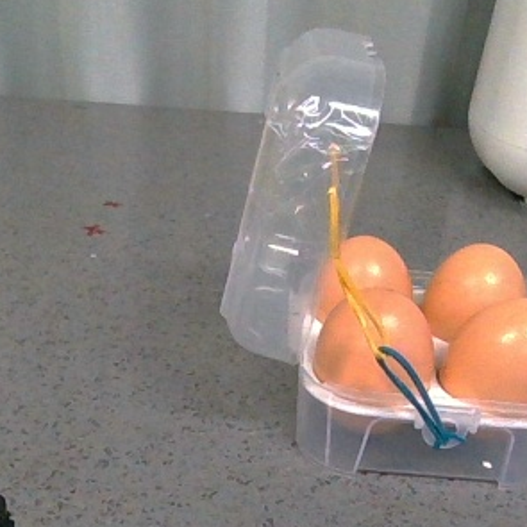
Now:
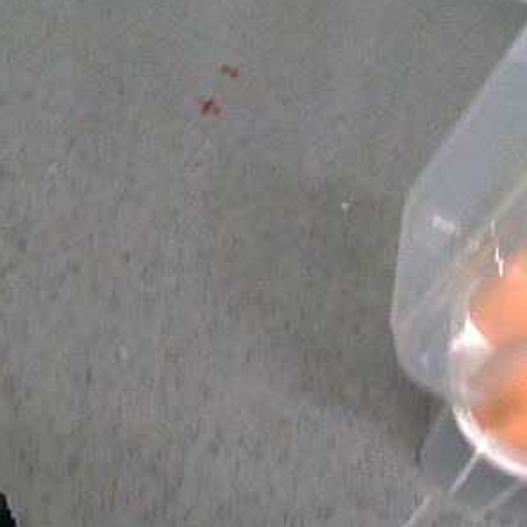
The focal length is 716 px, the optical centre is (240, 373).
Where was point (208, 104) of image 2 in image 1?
[92, 228]
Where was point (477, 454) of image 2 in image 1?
[330, 410]
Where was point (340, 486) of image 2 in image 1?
[223, 473]
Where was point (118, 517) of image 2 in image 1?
[17, 526]
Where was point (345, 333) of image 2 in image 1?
[222, 364]
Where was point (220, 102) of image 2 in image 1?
[103, 225]
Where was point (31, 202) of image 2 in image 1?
out of view
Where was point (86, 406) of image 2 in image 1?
out of view
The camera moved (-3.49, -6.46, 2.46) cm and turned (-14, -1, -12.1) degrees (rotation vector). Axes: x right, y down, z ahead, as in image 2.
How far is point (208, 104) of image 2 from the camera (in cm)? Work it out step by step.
In image 1: (92, 228)
Lens distortion: small
Without the rotation = (92, 228) rotated by (14, 1, 12.1) degrees = (148, 4)
Shift in y = 4 − 104 = -100 px
Pixels from centre = 4 − 373 = -369 px
Depth = (focal length × move down − pixels from centre × move ahead) / shift = (716 × (-6.46) − (-369) × 2.46) / (-100) = (-4625.36 − (-907.74)) / (-100) = -3717.62 / (-100) = 37.2 cm
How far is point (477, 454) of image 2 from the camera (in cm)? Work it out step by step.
In image 1: (330, 410)
Lens distortion: small
Without the rotation = (330, 410) rotated by (14, 1, 12.1) degrees = (353, 254)
Shift in y = 254 − 454 = -200 px
Pixels from centre = 254 − 373 = -119 px
Depth = (focal length × move down − pixels from centre × move ahead) / shift = (716 × (-6.46) − (-119) × 2.46) / (-200) = (-4625.36 − (-292.74)) / (-200) = -4332.62 / (-200) = 21.7 cm
